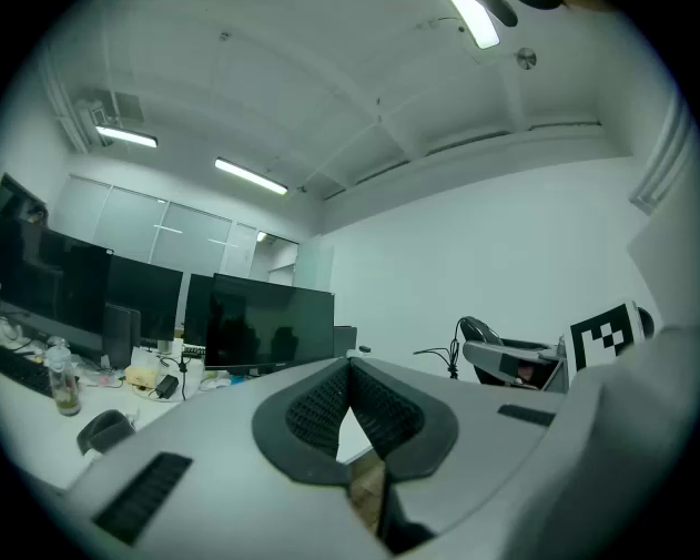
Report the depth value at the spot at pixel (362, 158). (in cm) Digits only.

288.3

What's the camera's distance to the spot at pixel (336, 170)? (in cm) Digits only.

324.8

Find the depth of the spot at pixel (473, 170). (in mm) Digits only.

1833

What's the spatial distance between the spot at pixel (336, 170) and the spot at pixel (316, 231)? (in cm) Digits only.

161.7

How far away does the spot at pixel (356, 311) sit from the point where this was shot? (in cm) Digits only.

254.7

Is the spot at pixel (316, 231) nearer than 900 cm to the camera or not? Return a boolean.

True

